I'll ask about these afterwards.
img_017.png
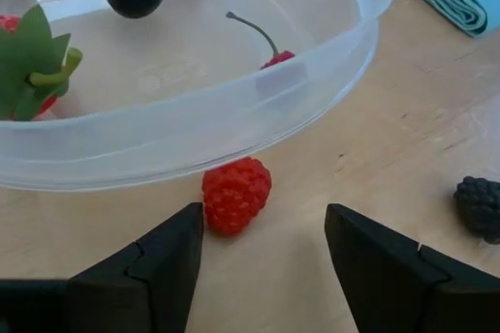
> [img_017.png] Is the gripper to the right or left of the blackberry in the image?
left
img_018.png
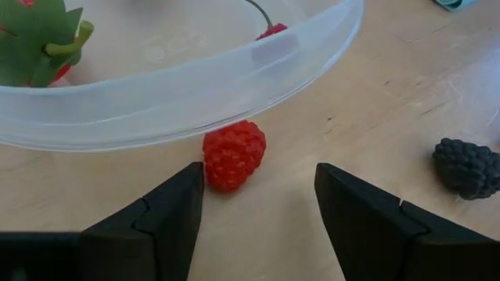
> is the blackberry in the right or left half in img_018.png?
right
